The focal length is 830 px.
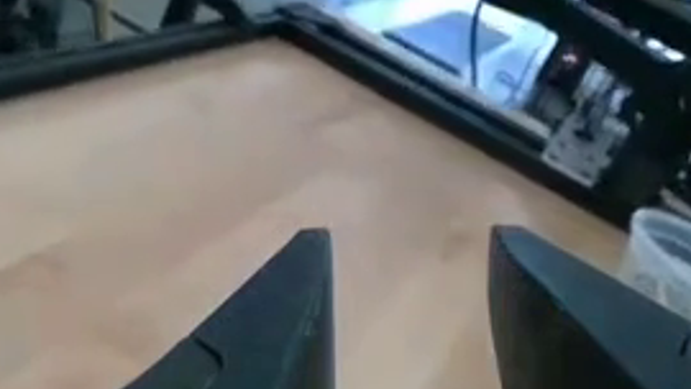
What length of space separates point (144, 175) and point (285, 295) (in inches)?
16.68

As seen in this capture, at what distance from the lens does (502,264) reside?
0.102m

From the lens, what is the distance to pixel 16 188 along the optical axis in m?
0.431

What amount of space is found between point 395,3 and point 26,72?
12.308 feet

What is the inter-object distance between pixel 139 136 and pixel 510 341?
1.511 feet

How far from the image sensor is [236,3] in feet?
2.535

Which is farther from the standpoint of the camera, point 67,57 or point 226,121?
point 226,121

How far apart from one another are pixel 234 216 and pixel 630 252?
294mm

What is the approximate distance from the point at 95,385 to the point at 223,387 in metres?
0.295

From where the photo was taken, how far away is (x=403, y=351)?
44.8 centimetres

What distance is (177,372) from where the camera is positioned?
0.069m

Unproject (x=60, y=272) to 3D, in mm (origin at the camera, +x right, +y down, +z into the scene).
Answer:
(-133, 36, 389)

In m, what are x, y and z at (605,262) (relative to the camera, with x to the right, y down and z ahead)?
(0.203, 0.052, 0.661)

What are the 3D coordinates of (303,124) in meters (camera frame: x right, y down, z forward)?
(-0.033, -0.056, 0.652)

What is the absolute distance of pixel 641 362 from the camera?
0.071 metres

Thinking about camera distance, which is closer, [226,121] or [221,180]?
[221,180]

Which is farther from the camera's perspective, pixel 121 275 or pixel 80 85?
pixel 80 85

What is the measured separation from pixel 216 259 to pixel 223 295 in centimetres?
3.0

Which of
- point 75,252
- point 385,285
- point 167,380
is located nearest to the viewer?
point 167,380

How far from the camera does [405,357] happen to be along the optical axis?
0.444 metres

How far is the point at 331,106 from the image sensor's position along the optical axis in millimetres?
708

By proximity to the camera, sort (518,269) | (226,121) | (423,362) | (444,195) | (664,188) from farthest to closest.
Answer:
(664,188) → (444,195) → (226,121) → (423,362) → (518,269)

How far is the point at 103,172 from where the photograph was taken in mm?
478
